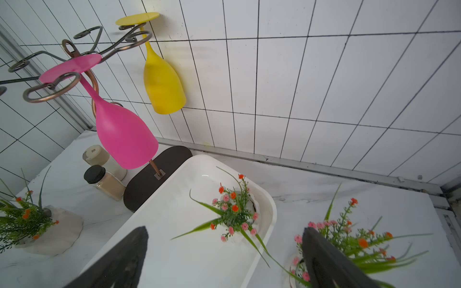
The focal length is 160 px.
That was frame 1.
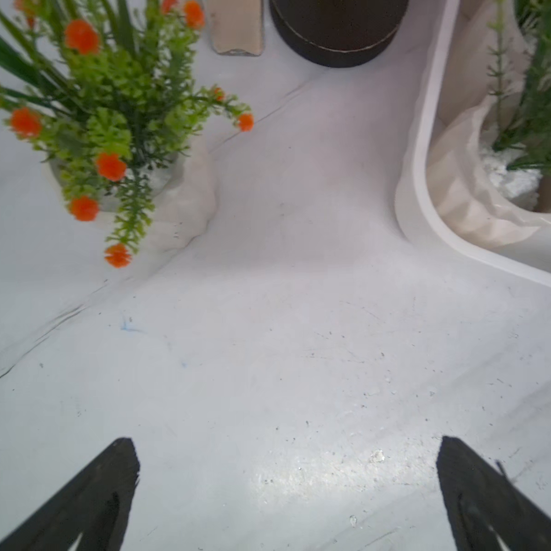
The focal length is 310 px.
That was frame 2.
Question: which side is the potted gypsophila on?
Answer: Left.

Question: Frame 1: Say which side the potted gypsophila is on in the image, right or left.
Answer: Right.

